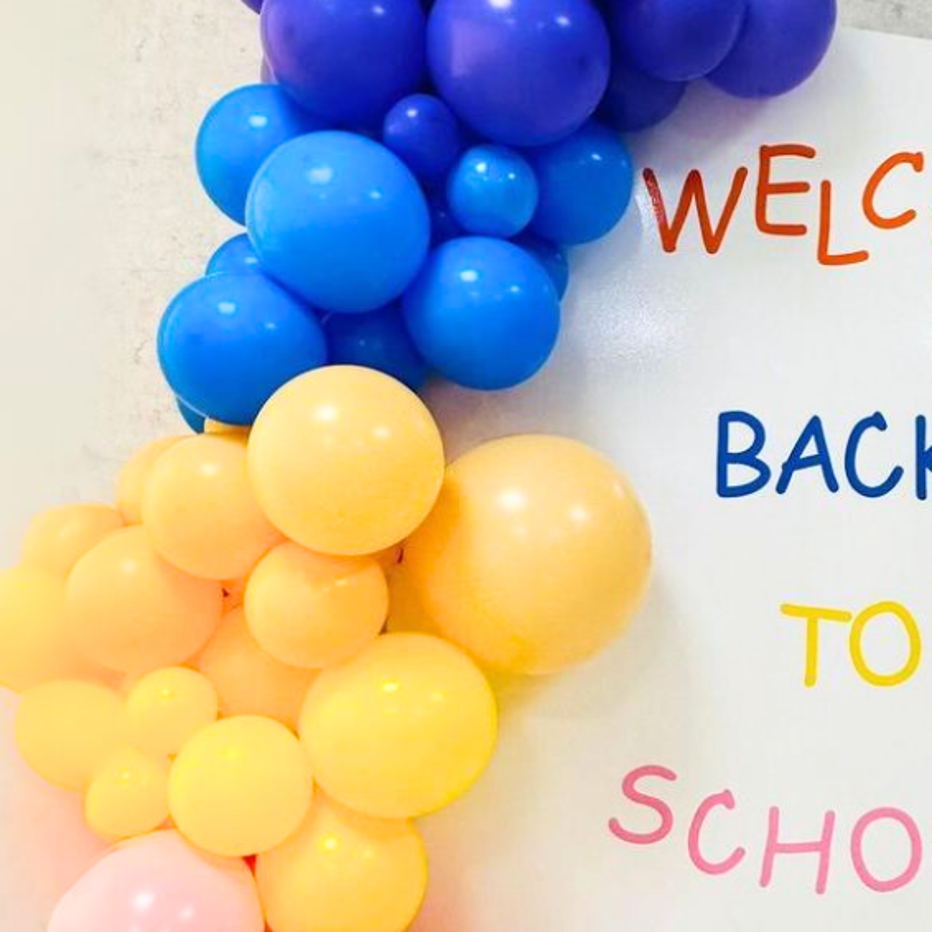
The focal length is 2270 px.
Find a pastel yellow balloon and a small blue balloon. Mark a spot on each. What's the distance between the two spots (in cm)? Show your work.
Pastel yellow balloon: at (532, 554), depth ~ 311.8 cm
Small blue balloon: at (338, 221), depth ~ 305.0 cm
Difference in the image plane ~ 51.7 cm
Depth difference = 311.8 - 305.0 = 6.8 cm
Total distance = sqrt(difference in the image plane**2 + depth difference**2) = sqrt(51.7**2 + 6.8**2) = 52.1 cm
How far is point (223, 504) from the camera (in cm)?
307.8
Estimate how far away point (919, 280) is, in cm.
350.8
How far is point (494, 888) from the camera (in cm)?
344.9
